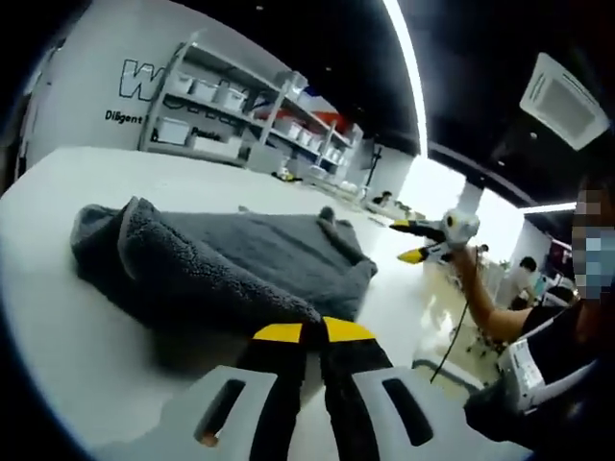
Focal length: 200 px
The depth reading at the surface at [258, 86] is 2.33 meters.
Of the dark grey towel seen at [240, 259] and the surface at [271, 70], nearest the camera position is the dark grey towel seen at [240, 259].
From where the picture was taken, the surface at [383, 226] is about 1.21 meters away.
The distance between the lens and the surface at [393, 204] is 3.94 meters.
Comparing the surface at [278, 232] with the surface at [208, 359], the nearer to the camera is the surface at [208, 359].
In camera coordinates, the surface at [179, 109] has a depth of 1.84 meters.
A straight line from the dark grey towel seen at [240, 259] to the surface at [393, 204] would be 4.13 meters long.
